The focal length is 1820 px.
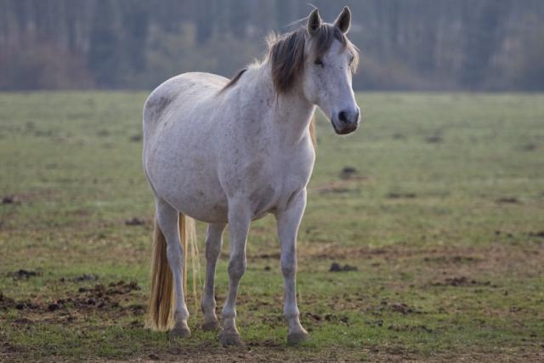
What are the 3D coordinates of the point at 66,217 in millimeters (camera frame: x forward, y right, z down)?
(25812, -2906, 505)

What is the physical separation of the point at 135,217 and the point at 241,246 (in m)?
13.3

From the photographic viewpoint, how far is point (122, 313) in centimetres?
1524

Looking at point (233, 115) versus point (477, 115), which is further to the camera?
point (477, 115)

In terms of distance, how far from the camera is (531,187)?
34.0 m

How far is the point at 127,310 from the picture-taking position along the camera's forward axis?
1541cm

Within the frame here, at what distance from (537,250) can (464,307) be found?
241 inches

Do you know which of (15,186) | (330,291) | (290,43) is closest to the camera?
(290,43)

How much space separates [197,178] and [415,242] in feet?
32.3

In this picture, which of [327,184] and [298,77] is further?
[327,184]

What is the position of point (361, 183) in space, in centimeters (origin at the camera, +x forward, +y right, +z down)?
(3478, 171, 3)

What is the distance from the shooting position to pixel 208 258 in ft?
48.3

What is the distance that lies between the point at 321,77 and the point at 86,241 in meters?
10.6

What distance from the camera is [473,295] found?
17.3m

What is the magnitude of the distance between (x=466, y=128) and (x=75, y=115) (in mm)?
14312

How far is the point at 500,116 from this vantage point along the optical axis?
2751 inches

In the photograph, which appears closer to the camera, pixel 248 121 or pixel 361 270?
pixel 248 121

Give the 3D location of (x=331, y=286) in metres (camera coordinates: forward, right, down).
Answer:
(17.91, 0.58, 1.03)

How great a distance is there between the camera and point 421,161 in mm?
41812

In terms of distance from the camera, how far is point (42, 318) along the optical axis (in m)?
14.7

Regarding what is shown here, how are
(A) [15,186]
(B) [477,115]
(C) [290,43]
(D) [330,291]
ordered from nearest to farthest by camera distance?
(C) [290,43] < (D) [330,291] < (A) [15,186] < (B) [477,115]

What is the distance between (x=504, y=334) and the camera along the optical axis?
1430 centimetres

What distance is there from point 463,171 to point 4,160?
9.89m
